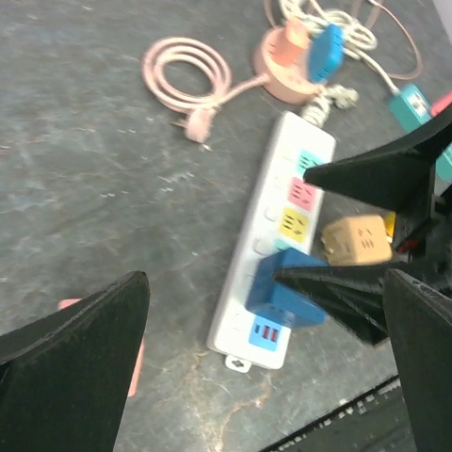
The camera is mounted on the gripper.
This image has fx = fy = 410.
Suppose the blue cube socket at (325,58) and the white power strip swapped positions. From the camera's view, which side of the blue cube socket would the white power strip sit on, right or left? -> right
If a person has spotted the blue cube socket, is looking rightward in the picture the right advice for finding the white power strip? -> no
